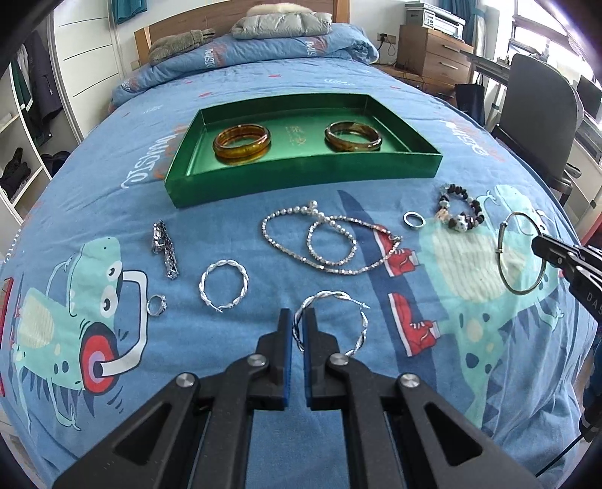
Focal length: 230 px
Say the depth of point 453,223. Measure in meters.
0.192 meters

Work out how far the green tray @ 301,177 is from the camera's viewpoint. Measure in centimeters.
21.2 centimeters

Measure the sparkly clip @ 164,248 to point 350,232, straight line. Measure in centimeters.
16.9 centimeters

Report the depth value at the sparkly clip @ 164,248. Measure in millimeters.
191 millimeters

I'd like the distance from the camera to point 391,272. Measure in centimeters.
17.0 centimeters

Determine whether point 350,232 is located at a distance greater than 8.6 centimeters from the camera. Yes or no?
yes

